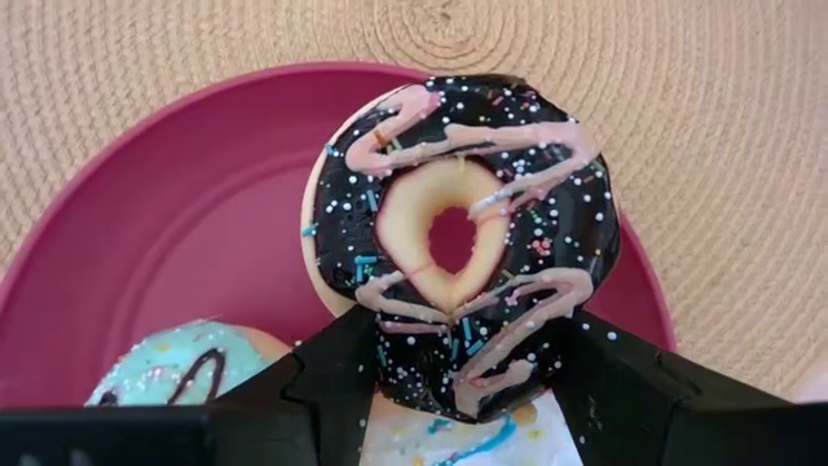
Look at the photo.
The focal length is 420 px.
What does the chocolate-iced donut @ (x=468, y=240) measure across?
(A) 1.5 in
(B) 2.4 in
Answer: (B) 2.4 in
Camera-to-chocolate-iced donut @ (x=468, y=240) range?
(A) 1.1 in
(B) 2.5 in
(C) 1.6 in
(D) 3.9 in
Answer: (D) 3.9 in
